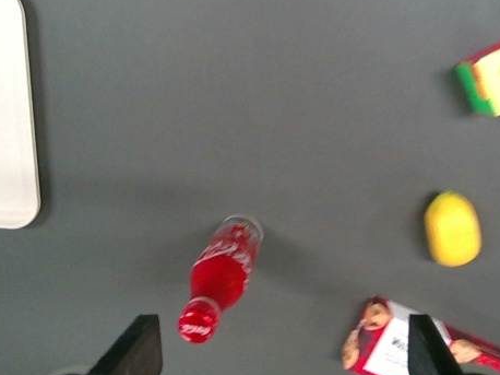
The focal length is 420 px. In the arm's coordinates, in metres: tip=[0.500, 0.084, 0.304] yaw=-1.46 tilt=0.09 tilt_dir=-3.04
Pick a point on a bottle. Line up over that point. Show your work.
Bottle: at (221, 276)
Where the gripper would land: (298, 163)
Offset right in the image ~ -0.067 m
Offset up in the image ~ -0.074 m
Image right, in the arm's axes = (cos(yaw), sin(yaw)) = (cos(-1.46), sin(-1.46)) = (0.111, -0.994)
Image up, in the arm's axes = (-sin(yaw), cos(yaw)) = (0.994, 0.111)
Move = offset right * image right + offset up * image up = -0.067 * (0.111, -0.994) + (-0.074) * (0.994, 0.111) = (-0.081, 0.058) m
Goal = tip + move = (0.500, 0.084) + (-0.081, 0.058) = (0.419, 0.142) m
Length of the move = sqrt((-0.081)**2 + 0.058**2) = 0.100 m
Lined up before moving (within 0.02 m)? 0.100 >= 0.02, so no
